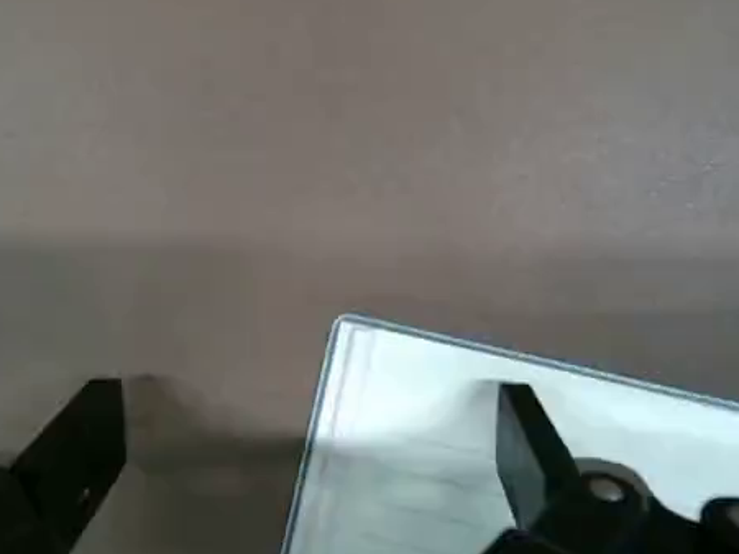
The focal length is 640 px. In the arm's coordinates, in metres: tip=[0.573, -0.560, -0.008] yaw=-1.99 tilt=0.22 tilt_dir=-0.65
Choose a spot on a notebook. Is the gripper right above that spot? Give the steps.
Notebook: pixel (398, 490)
Where the gripper would land: (314, 390)
Offset right in the image ≈ 0.019 m
Offset up in the image ≈ -0.020 m
Image right, in the arm's axes = (cos(yaw), sin(yaw)) = (cos(-1.99), sin(-1.99)) = (-0.407, -0.913)
Image up, in the arm's axes = (-sin(yaw), cos(yaw)) = (0.913, -0.407)
Move = offset right × image right + offset up × image up = 0.019 × (-0.407, -0.913) + (-0.020) × (0.913, -0.407) = (-0.026, -0.009) m
Goal = tip + move = (0.573, -0.560) + (-0.026, -0.009) = (0.547, -0.569) m
Length of the move = √((-0.026)² + (-0.009)²) = 0.028 m
Lined up (within 0.02 m)? 0.028 ≥ 0.02, so no
